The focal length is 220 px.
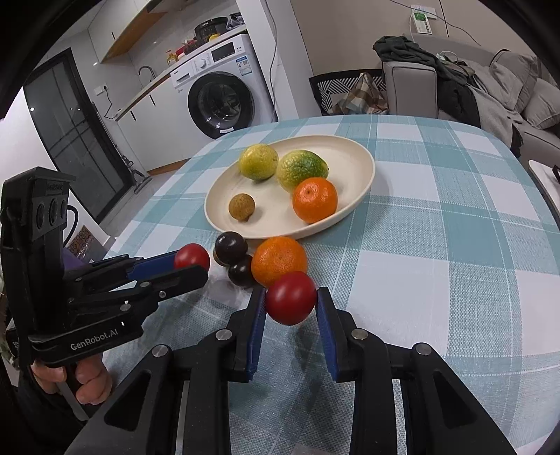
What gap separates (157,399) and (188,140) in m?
1.821

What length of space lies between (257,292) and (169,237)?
214mm

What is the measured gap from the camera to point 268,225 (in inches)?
8.47

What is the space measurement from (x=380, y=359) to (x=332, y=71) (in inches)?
66.29

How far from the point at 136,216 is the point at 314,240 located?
38.1cm

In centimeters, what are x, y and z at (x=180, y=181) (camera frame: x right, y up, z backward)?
(-22.6, 12.5, -38.7)

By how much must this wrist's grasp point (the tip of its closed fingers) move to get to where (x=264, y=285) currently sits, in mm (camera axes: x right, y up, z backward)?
(-19, 6, -20)

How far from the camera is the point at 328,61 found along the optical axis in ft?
3.578

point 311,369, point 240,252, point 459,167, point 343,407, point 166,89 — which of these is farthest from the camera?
point 166,89

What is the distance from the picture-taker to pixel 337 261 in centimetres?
16.9

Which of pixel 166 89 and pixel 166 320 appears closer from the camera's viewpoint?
pixel 166 320

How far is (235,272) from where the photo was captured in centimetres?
16.3

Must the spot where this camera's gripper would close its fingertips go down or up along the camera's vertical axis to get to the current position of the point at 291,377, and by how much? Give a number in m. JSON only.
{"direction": "down", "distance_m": 0.051}

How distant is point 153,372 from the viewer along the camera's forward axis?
0.052 m

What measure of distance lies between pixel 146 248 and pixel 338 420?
0.313m

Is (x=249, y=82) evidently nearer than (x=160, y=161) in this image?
Yes

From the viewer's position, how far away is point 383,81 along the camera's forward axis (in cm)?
104.7

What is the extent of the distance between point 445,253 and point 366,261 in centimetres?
7.0

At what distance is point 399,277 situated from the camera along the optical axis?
0.144 meters

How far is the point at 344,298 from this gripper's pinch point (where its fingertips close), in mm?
42

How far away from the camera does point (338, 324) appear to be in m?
0.087

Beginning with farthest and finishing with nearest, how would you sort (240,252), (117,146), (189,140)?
(117,146)
(189,140)
(240,252)

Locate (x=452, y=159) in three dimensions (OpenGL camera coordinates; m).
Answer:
(0.222, 0.114, -0.215)

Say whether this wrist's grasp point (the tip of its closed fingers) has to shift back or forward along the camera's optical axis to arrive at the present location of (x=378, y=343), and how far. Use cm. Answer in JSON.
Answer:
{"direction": "back", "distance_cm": 5.8}

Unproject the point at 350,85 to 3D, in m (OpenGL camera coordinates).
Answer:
(0.417, 1.089, -1.156)

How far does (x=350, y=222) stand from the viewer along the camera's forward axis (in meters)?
0.192

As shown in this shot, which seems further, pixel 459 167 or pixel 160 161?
pixel 160 161
